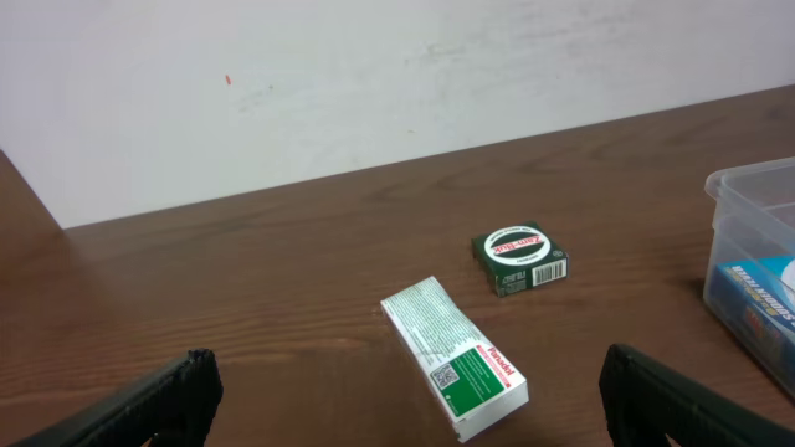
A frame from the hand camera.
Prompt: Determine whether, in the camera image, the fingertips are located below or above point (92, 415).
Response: above

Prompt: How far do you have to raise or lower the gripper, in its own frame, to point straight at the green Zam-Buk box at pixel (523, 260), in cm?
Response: 10.2 down

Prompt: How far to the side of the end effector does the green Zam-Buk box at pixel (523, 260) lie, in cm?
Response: 10.3 to the right

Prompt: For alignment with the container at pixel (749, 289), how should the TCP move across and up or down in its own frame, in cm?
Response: 21.7 to the right, 7.3 down

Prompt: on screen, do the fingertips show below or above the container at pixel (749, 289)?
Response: below

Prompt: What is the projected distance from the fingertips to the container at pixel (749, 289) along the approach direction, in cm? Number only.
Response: 13.4

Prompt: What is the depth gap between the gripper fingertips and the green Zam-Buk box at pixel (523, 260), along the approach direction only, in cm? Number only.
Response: 21.7

